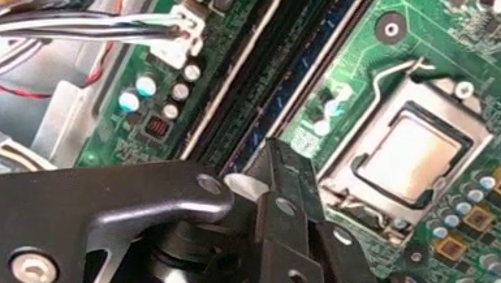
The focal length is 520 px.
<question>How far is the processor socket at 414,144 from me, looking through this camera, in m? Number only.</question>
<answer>0.210</answer>
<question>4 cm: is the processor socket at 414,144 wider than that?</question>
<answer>Yes</answer>
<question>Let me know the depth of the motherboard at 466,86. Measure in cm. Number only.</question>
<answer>20.1</answer>
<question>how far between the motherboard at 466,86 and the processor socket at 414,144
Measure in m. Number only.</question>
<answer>0.029</answer>
